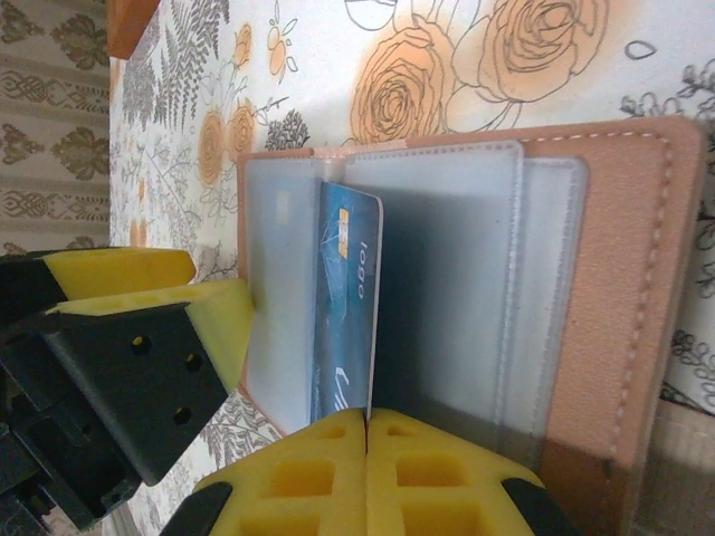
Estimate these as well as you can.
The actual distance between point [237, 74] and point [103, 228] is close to 473 mm.
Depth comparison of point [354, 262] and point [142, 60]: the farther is point [142, 60].
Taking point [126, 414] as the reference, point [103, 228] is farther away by 453 mm.
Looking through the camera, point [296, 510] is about 58 mm away.
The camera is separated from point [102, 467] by 130 mm.
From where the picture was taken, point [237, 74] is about 203 mm away.
